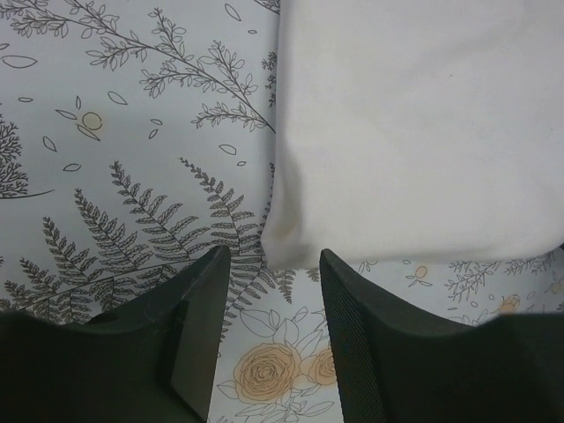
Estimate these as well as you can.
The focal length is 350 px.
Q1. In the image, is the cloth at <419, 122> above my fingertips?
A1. yes

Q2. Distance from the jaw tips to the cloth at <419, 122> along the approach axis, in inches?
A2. around 2.5 inches

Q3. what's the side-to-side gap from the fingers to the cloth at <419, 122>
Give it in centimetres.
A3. right: 7.3 centimetres

